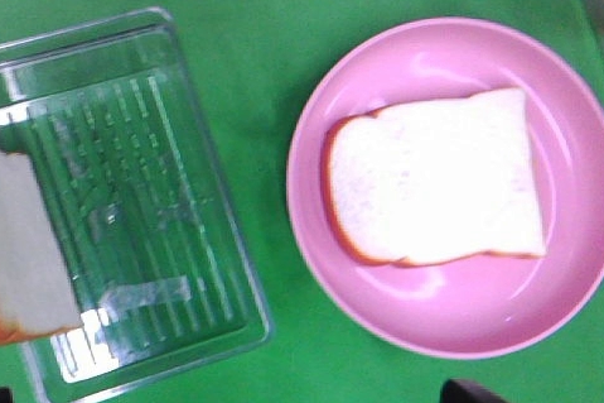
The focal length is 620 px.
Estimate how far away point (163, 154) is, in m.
0.39
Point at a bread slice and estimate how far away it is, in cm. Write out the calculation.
Pixel: (428, 185)
Opposite edges: (327, 199), (531, 170)
Span in pixels = √((531 - 327)² + (199 - 170)²) = 206 px
Actual span ≈ 13.3 cm
Distance from the camera = focal length · actual span / span in pixels = 620 · 13.3 / 206 = 40.0 cm
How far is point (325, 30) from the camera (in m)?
0.40
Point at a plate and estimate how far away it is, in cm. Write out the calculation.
Pixel: (476, 307)
Opposite edges: (455, 18), (455, 358)
Span in pixels = 358 - 18 = 340 px
Actual span ≈ 20.5 cm
Distance from the camera = focal length · actual span / span in pixels = 620 · 20.5 / 340 = 37.4 cm
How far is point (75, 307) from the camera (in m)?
0.37
